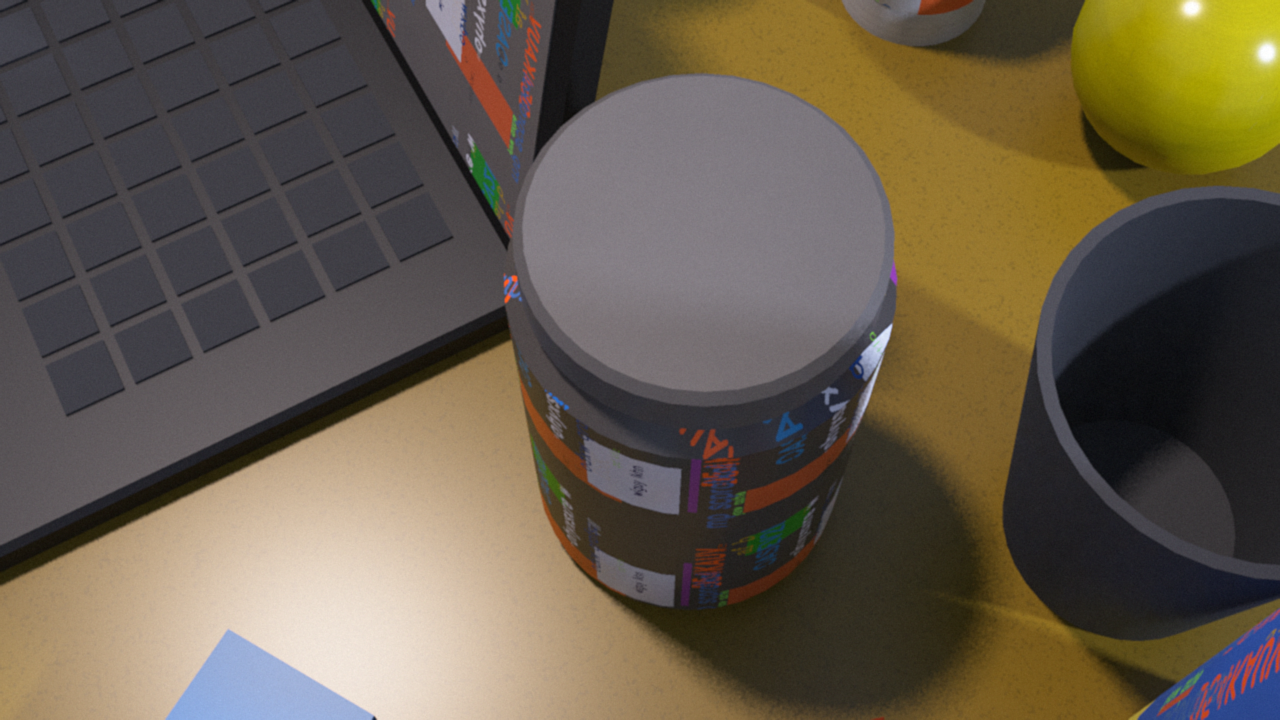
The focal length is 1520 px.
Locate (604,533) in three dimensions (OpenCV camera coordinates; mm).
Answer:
(-8, 39, 343)

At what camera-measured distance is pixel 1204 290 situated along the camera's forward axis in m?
0.35

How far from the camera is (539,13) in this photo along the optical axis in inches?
13.03

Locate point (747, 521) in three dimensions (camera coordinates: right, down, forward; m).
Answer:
(0.023, 0.034, 0.323)

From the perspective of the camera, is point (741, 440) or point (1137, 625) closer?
point (741, 440)

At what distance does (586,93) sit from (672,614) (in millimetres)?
133

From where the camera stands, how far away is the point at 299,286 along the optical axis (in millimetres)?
410

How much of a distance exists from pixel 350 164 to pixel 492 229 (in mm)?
45

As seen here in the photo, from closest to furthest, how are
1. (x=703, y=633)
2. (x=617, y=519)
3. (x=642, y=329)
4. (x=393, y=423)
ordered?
(x=642, y=329), (x=617, y=519), (x=703, y=633), (x=393, y=423)

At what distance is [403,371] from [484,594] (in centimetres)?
6.4

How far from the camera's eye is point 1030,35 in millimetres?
460

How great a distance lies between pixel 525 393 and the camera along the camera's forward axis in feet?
1.04

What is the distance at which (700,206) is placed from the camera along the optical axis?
28.6 cm

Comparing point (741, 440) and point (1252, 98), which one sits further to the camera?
point (1252, 98)

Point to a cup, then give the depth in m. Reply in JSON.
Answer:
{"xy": [1155, 420], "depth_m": 0.398}

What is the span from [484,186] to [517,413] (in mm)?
62

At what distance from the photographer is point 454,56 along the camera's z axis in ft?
1.29

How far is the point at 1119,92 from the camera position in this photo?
0.40 m
